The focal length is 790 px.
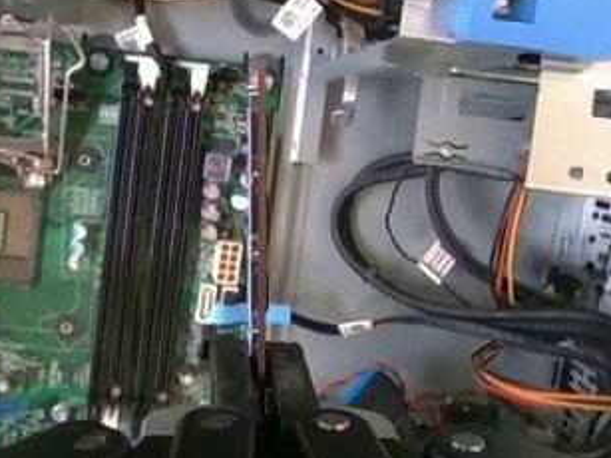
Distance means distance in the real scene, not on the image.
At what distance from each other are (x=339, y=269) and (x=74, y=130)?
0.137 m

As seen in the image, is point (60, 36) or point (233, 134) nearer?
point (60, 36)

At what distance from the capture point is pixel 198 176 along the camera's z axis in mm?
337

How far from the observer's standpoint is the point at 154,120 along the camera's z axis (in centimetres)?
32.9

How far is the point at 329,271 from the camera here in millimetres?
372

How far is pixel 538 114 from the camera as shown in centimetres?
21.0

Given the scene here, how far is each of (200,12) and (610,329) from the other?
0.695ft

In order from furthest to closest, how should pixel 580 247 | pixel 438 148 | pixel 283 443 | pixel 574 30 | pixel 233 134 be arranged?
pixel 580 247, pixel 233 134, pixel 438 148, pixel 574 30, pixel 283 443

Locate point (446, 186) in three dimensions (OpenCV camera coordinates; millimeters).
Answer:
(63, -20, 368)

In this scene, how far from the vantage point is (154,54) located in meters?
0.327

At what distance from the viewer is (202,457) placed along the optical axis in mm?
111

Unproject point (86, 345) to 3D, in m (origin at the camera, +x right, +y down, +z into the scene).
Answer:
(-0.097, 0.052, 0.345)

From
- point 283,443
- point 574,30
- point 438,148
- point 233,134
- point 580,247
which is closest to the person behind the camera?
point 283,443

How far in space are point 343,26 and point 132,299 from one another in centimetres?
14.6

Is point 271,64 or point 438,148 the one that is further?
point 271,64

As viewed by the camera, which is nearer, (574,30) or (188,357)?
(574,30)

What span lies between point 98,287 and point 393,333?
0.448ft

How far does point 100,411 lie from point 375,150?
16.8 cm

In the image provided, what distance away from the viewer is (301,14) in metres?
0.314

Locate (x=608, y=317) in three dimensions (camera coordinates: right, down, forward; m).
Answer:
(0.117, 0.034, 0.330)

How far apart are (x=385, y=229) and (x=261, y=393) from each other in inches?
8.62

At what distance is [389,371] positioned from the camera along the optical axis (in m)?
0.380

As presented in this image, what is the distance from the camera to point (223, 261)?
33.9cm
